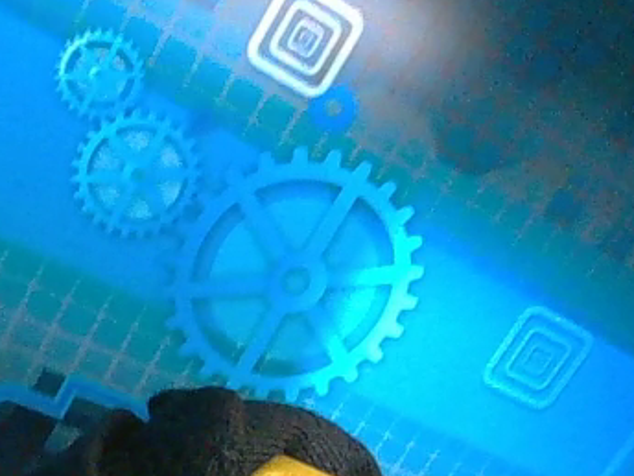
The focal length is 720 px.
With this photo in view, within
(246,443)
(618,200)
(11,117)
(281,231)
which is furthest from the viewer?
(618,200)

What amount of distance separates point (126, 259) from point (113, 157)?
104 millimetres

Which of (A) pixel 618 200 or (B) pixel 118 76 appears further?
(A) pixel 618 200

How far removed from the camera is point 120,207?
0.679 meters

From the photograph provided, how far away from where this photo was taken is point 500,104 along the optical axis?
771mm

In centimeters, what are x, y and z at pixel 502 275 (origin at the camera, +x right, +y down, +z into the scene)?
(20.6, 4.2, 84.6)

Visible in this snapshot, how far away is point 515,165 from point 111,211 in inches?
16.94

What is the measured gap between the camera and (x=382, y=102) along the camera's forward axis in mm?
729

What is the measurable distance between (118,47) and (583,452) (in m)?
0.764

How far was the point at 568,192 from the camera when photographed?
0.835 meters

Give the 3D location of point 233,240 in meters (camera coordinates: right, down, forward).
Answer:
(-0.086, 0.003, 0.728)

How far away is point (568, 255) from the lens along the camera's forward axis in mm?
864

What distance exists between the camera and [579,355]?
0.917 meters

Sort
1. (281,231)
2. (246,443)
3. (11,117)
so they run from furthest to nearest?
(281,231), (11,117), (246,443)

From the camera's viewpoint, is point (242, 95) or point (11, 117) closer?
point (11, 117)

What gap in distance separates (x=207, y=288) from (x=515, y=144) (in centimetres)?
36.0

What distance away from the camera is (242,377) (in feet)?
2.572

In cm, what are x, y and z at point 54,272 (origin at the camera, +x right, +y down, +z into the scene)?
(-25.7, 3.4, 67.7)

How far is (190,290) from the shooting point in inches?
28.80

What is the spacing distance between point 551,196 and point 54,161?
0.535 meters

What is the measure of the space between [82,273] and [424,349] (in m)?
0.398

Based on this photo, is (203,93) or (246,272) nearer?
(203,93)

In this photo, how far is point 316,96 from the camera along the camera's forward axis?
706 mm
